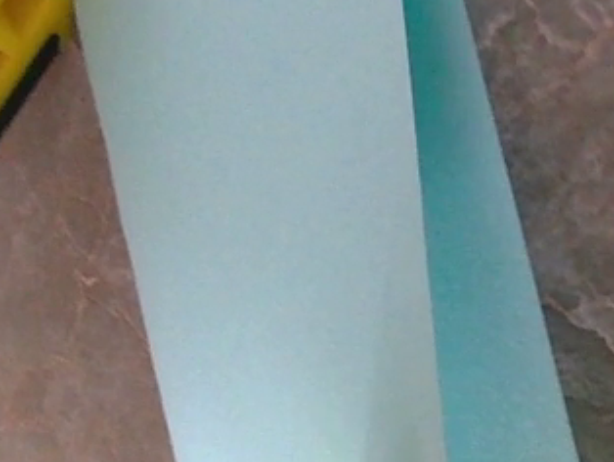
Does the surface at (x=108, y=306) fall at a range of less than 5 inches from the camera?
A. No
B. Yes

A.

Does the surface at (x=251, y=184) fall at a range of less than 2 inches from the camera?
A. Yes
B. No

B.

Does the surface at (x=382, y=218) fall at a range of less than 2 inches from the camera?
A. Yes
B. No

B.

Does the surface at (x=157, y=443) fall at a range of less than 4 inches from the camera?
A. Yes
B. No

B.

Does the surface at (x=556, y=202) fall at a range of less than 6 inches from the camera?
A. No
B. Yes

B.

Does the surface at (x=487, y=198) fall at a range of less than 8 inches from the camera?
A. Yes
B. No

A.

